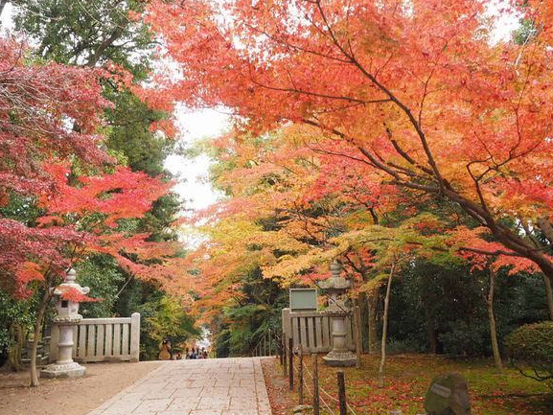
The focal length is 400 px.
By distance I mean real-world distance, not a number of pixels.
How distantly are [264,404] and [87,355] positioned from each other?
691 centimetres

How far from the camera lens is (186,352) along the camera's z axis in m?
27.0

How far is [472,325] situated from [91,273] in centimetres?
1116

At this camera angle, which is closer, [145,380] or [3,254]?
[3,254]

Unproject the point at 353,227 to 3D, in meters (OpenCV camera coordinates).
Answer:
(1.80, 0.48, 9.33)

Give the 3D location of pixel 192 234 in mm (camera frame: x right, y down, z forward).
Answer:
(-2886, 919, 13509)

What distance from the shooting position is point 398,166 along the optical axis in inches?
186

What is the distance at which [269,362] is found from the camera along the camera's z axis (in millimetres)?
9624

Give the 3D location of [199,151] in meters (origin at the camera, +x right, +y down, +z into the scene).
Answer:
(-4.01, -2.90, 20.67)

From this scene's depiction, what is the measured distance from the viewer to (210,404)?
5382 millimetres

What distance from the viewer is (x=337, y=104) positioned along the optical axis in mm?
4079

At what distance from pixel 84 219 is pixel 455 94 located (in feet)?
35.4

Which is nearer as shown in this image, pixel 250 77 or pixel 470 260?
pixel 250 77

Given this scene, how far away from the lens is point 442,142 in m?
4.66

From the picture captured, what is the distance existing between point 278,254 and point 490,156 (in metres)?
11.0

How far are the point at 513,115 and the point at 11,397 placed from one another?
27.1 ft

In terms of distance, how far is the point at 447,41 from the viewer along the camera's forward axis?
143 inches

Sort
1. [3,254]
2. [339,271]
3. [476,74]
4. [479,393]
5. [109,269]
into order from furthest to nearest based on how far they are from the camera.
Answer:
[109,269] > [339,271] > [479,393] > [3,254] > [476,74]

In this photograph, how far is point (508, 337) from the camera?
557 centimetres

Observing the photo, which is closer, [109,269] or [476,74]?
[476,74]

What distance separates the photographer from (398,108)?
4229 mm

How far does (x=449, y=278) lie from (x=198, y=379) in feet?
21.7

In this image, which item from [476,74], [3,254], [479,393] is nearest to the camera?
[476,74]
